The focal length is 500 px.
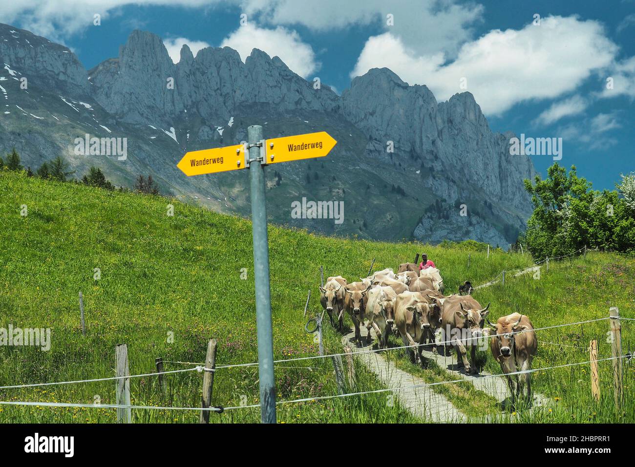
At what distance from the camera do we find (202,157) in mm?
5844

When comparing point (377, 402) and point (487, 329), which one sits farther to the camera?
point (487, 329)

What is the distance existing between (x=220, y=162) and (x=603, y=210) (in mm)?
57814

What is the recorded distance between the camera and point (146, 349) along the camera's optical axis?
50.2 ft

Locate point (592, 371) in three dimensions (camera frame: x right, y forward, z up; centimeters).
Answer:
(496, 897, -249)

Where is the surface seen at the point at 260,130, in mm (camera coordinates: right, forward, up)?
(-633, 5480, 1139)

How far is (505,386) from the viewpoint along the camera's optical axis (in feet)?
39.0

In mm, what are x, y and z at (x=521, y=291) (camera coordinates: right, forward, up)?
(11577, 28219, -3286)

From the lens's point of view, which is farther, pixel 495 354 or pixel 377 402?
pixel 495 354

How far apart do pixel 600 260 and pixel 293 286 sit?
74.4 feet

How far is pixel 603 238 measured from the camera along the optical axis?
52000mm

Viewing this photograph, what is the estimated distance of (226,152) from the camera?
5.64 m

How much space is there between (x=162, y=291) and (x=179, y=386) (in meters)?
15.0

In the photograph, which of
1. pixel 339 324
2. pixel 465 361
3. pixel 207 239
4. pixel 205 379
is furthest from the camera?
pixel 207 239

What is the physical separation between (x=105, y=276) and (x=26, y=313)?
8.42 meters

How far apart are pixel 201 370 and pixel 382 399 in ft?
10.3

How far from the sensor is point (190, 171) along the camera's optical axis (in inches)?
236

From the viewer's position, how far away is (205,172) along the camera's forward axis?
5656mm

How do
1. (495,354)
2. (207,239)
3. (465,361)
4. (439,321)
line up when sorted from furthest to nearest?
(207,239) > (439,321) > (465,361) > (495,354)

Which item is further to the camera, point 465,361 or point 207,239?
point 207,239

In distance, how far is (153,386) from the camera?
37.6ft

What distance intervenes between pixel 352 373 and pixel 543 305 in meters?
19.7

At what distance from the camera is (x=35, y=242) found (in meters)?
30.6
